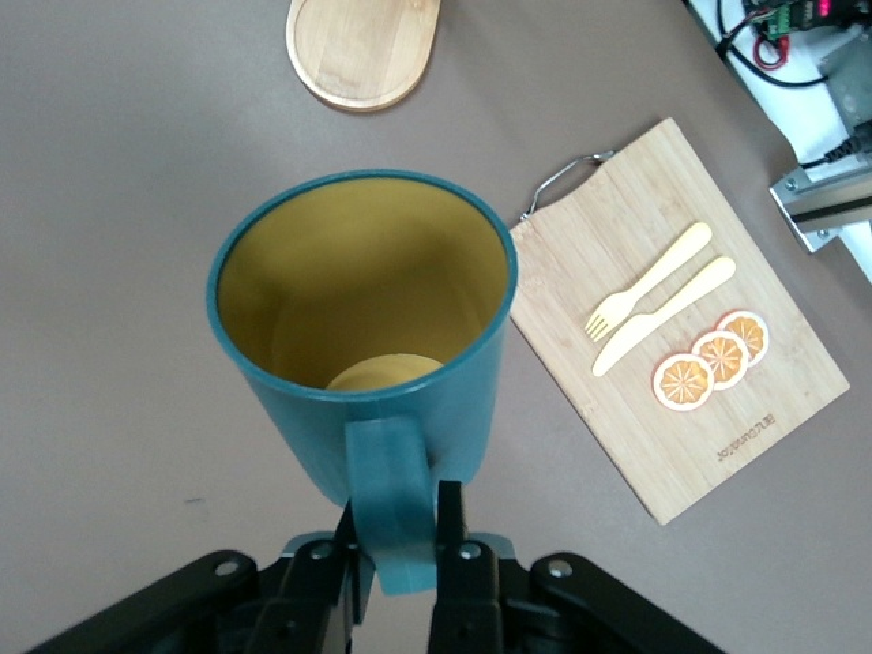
Operator: Tell me the width of the cup in the real world. Measure in cm. Reply in plain English.
Robot: Just about 7.2 cm.
